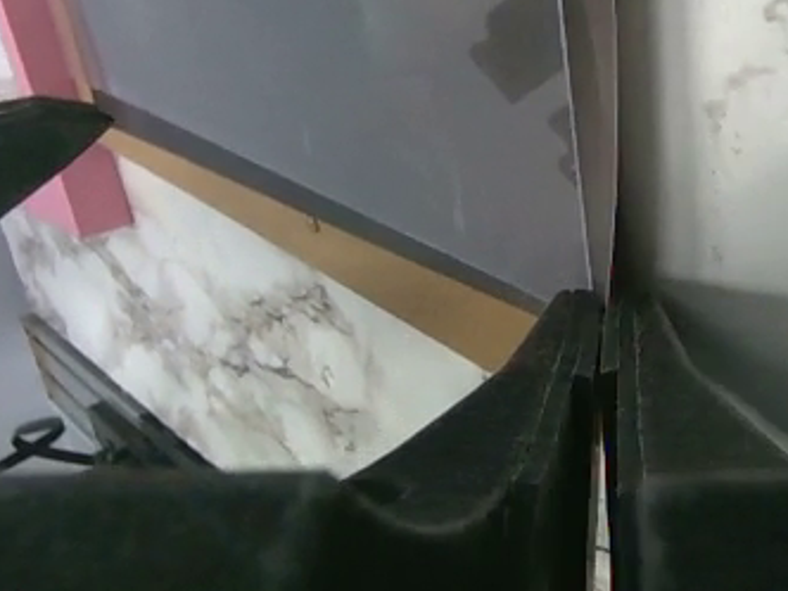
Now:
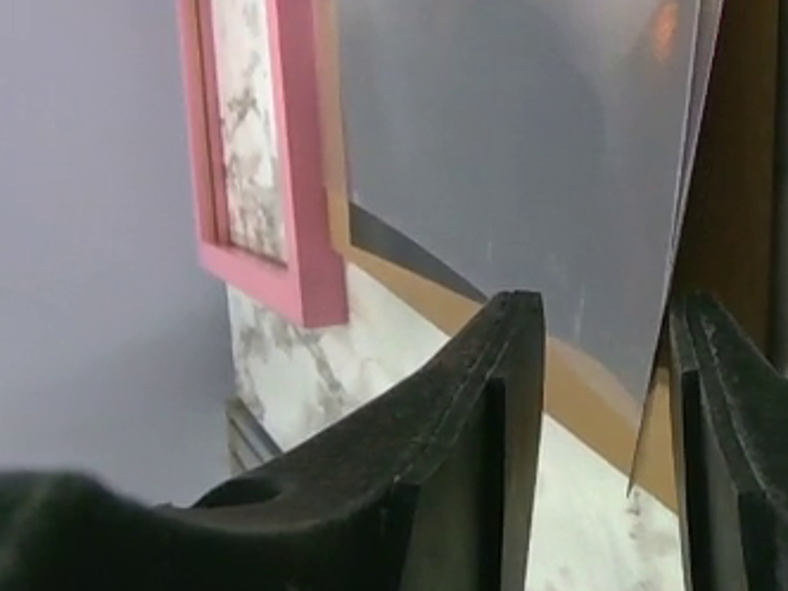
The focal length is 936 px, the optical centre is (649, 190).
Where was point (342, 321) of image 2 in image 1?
[128, 222]
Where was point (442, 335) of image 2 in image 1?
[240, 228]
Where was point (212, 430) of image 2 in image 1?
[16, 348]
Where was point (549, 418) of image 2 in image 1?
[375, 307]
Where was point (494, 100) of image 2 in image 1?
out of view
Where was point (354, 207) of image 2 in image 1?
[110, 93]
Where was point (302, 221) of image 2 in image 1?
hidden
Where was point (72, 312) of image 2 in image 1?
out of view
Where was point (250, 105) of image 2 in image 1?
out of view
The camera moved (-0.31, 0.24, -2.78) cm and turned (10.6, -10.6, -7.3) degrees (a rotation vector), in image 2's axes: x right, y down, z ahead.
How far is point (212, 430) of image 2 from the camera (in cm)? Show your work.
Same point in image 1: (16, 348)
Lens distortion: too large to triangulate
Estimated depth ~ 77.8 cm
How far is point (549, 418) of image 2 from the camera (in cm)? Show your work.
Same point in image 1: (375, 307)
Lens distortion: small
Without the rotation = (375, 307) rotated by (-10.6, 10.6, 7.3) degrees = (525, 456)
Disparity in y = 456 - 418 = 38 px
Pixels from centre = 456 - 190 = 266 px
Depth = (focal length * move down - pixels from centre * move ahead) / disparity = (936 * 0.24 - 266 * (-2.78)) / 38 = (224.64 - (-739.48)) / 38 = 964.12 / 38 = 25.4 cm
